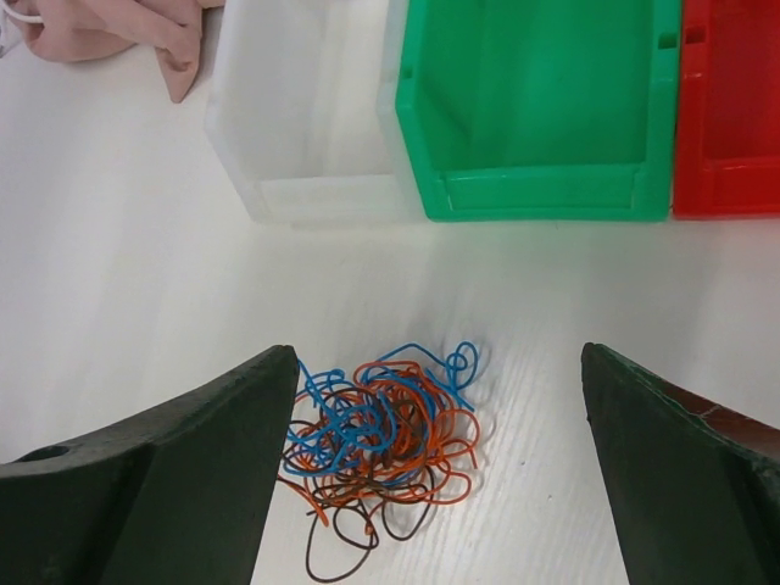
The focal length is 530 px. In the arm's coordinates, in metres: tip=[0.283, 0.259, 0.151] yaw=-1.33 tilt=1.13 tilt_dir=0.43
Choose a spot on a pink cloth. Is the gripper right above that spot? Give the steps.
Pink cloth: pixel (89, 29)
Going straight down, the gripper lands at: (540, 375)
Offset right in the picture ≈ -0.337 m
Offset up in the picture ≈ 0.275 m
Picture right, in the arm's axes = (cos(yaw), sin(yaw)) = (cos(-1.33), sin(-1.33)) = (0.238, -0.971)
Picture up, in the arm's axes = (-sin(yaw), cos(yaw)) = (0.971, 0.238)
Move = offset right × picture right + offset up × picture up = -0.337 × (0.238, -0.971) + 0.275 × (0.971, 0.238) = (0.187, 0.393) m
New position = tip + move = (0.283, 0.259) + (0.187, 0.393) = (0.470, 0.652) m
Length of the move = √(0.187² + 0.393²) = 0.435 m
Lined up (within 0.02 m)? 0.435 ≥ 0.02, so no
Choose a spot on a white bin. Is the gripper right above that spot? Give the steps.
White bin: pixel (308, 157)
Going straight down, the gripper lands at: (540, 375)
Offset right in the picture ≈ -0.152 m
Offset up in the picture ≈ 0.149 m
Picture right, in the arm's axes = (cos(yaw), sin(yaw)) = (cos(-1.33), sin(-1.33)) = (0.238, -0.971)
Picture up, in the arm's axes = (-sin(yaw), cos(yaw)) = (0.971, 0.238)
Move = offset right × picture right + offset up × picture up = -0.152 × (0.238, -0.971) + 0.149 × (0.971, 0.238) = (0.109, 0.183) m
New position = tip + move = (0.283, 0.259) + (0.109, 0.183) = (0.392, 0.442) m
Length of the move = √(0.109² + 0.183²) = 0.213 m
Lined up (within 0.02 m)? 0.213 ≥ 0.02, so no
